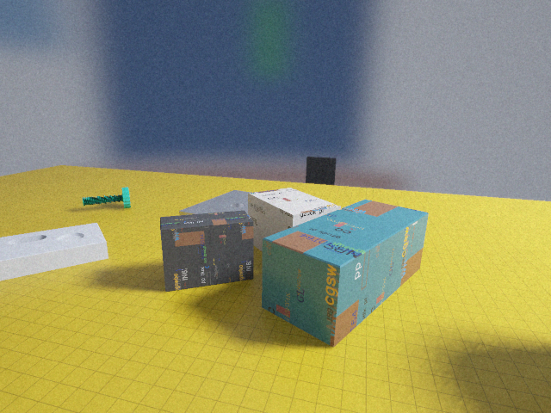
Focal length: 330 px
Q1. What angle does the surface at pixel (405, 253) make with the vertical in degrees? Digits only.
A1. 0

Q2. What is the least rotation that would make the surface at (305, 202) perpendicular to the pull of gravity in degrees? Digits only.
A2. 0

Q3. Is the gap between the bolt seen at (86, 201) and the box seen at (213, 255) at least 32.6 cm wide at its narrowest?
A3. No.

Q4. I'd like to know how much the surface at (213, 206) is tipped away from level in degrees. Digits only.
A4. 0

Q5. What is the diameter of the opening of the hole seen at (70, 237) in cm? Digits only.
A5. 2.2

